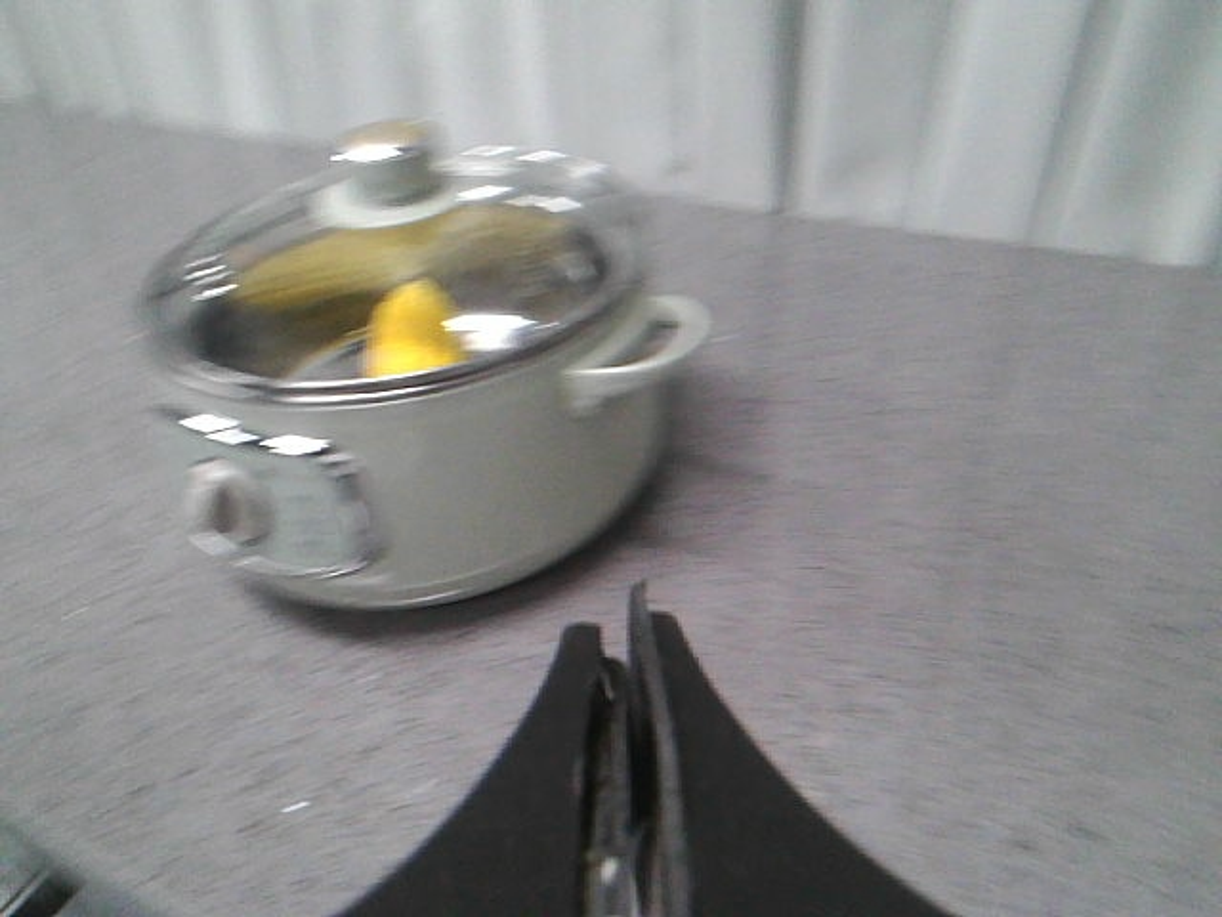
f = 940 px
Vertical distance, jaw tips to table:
24.2 centimetres
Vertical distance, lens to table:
33.8 centimetres
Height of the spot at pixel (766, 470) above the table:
0.0 centimetres
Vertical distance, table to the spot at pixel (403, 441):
11.5 centimetres
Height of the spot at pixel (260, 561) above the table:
5.3 centimetres
